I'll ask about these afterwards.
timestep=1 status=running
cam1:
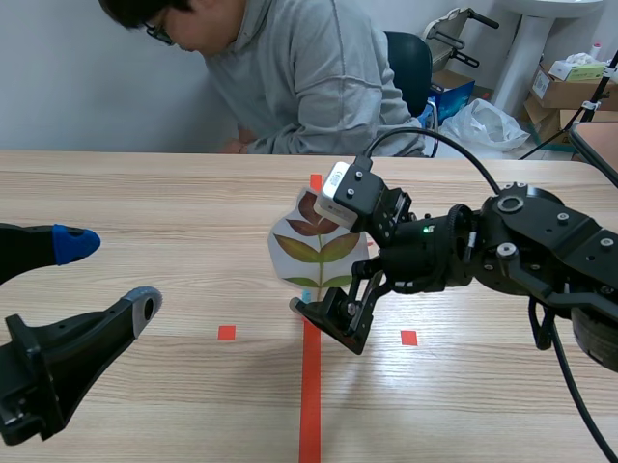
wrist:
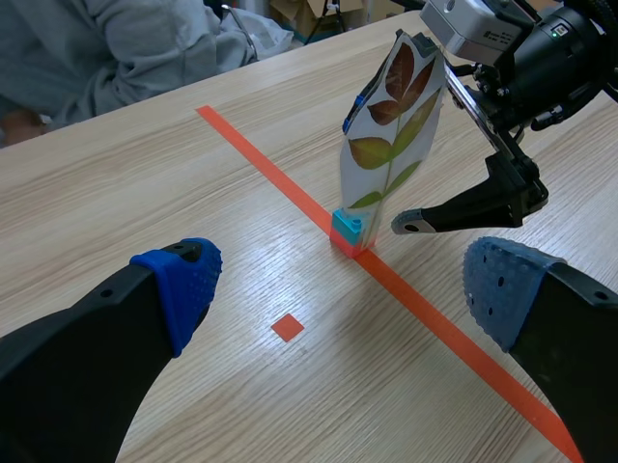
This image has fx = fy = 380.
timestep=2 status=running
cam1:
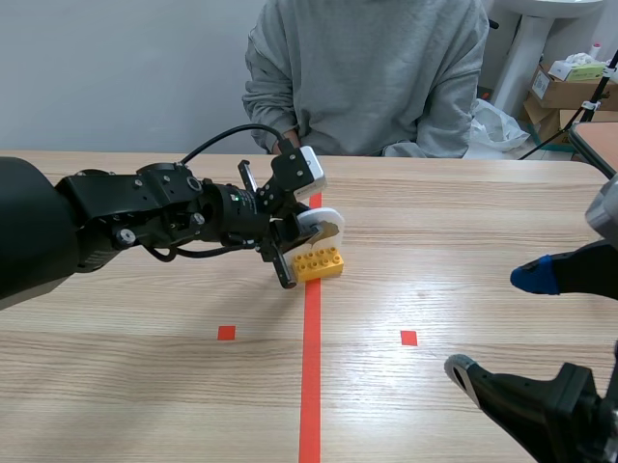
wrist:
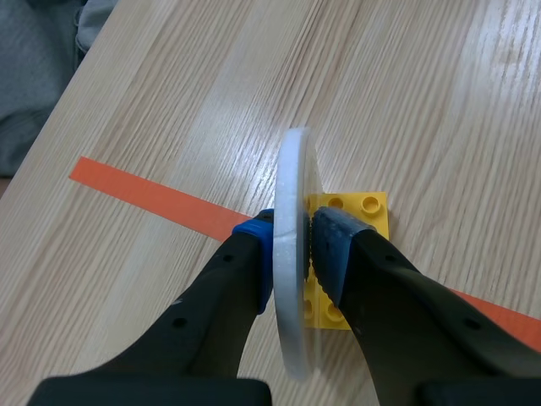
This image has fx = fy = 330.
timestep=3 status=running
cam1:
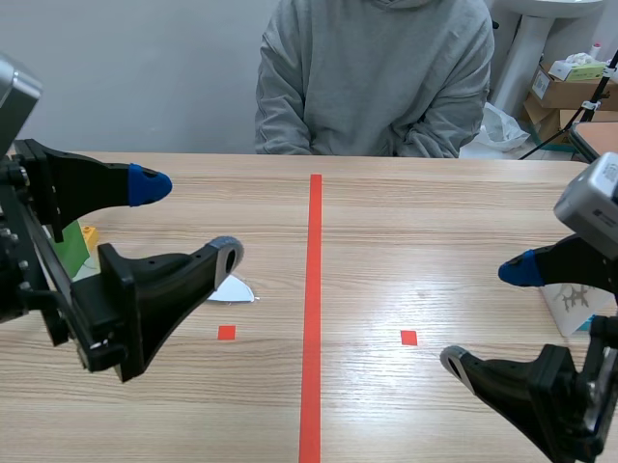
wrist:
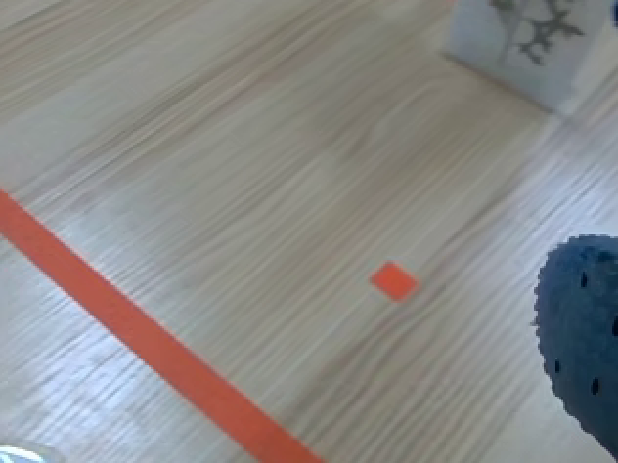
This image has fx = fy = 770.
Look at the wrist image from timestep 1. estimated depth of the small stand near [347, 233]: 0.335 m.
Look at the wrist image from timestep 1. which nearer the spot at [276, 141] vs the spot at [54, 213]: The spot at [54, 213].
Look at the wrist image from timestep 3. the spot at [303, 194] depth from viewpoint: 0.448 m.
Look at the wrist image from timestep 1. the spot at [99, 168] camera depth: 0.429 m.
